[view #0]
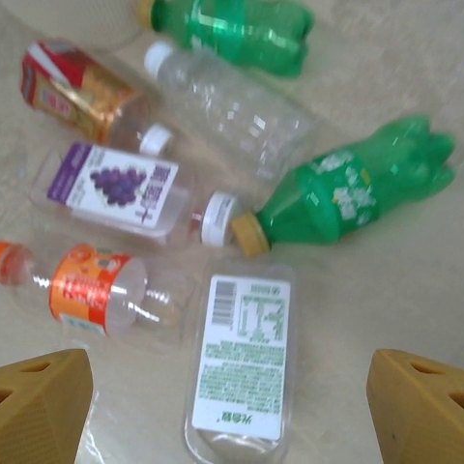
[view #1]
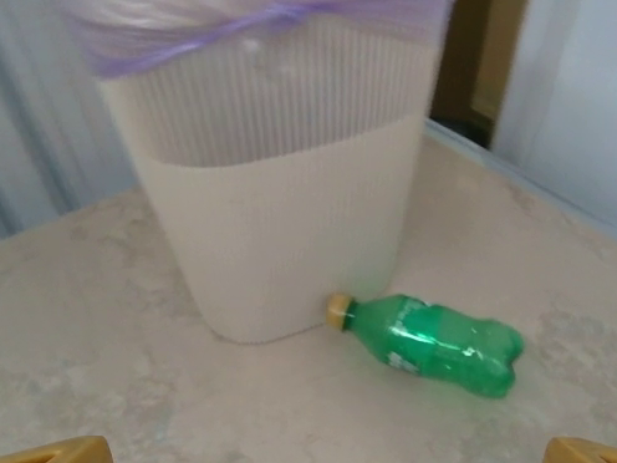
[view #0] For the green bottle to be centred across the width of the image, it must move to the left.
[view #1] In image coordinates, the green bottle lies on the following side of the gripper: right.
